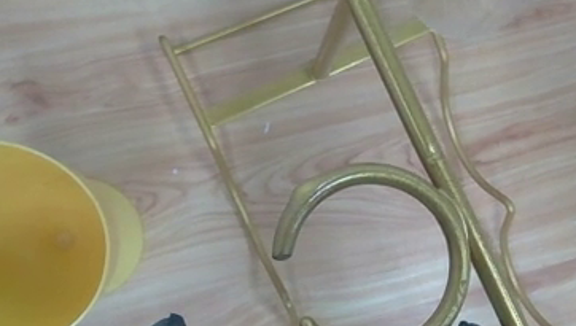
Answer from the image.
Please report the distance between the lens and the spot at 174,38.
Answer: 450 mm
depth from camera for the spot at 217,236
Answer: 441 mm
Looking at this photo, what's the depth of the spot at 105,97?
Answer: 442 mm
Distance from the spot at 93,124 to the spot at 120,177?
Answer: 36 mm
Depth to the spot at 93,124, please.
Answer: 440 mm
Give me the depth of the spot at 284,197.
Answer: 448 mm
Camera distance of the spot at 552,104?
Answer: 471 mm
